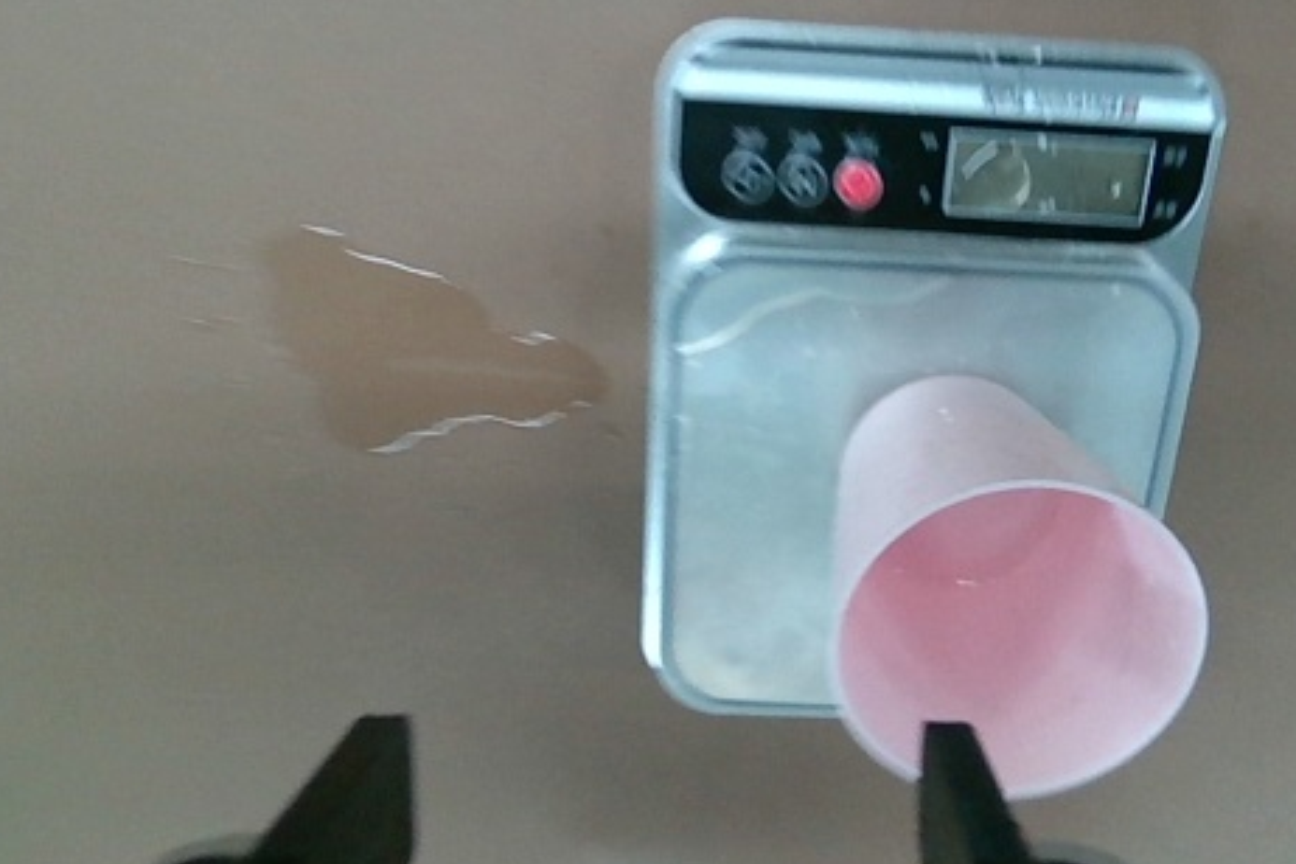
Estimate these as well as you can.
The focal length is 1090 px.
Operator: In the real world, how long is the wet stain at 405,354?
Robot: 85 mm
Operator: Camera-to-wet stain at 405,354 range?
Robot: 324 mm
